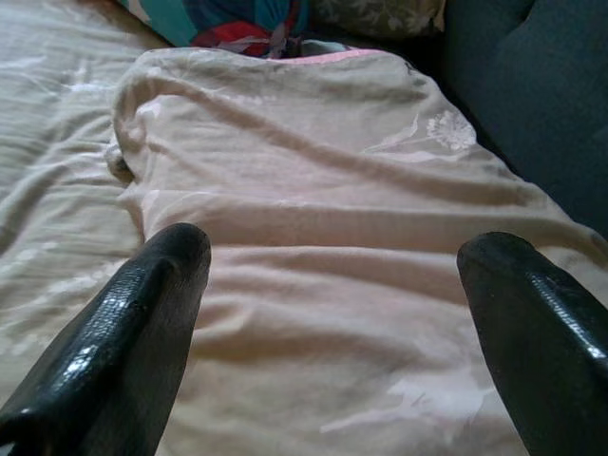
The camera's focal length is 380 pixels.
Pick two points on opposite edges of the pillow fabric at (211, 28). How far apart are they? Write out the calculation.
Physical span ~ 23.4 cm
Edges: (153, 28), (303, 28)
Span in the image = 303 - 153 = 150 px
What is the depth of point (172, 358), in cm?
7.6
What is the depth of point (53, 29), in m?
0.584
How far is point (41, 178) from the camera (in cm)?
40.5
